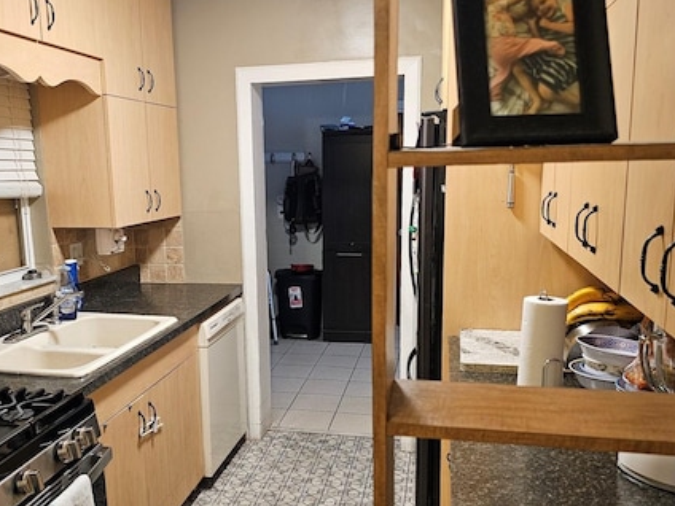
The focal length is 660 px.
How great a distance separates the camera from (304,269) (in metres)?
6.14

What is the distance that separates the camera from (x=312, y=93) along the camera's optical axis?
620 cm

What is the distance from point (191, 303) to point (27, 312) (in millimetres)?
872

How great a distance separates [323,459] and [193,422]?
0.86 metres

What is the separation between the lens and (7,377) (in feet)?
6.84

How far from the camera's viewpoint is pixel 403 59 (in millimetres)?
3493

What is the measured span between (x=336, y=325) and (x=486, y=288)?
10.9 ft

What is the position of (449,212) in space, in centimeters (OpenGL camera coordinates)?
(45, 16, -276)

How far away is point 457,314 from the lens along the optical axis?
9.10 feet

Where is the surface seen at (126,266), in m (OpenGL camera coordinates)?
(-1.21, -0.08, -3.71)

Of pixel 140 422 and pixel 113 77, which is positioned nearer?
pixel 140 422

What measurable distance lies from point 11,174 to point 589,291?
98.0 inches

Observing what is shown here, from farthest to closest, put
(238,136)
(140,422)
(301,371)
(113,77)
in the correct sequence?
(301,371), (238,136), (113,77), (140,422)

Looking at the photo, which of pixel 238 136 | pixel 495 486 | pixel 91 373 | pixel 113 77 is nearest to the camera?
pixel 495 486

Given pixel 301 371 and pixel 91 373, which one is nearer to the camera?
pixel 91 373

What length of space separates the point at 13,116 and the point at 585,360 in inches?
100

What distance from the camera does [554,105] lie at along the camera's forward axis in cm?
86

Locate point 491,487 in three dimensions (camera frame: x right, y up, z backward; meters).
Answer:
(0.37, -0.57, -1.60)

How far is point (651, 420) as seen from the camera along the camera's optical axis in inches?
36.5

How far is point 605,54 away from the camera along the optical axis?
876 millimetres

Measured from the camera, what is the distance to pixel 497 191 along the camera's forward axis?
108 inches

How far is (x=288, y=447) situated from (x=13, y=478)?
7.55ft

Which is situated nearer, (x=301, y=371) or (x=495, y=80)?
(x=495, y=80)
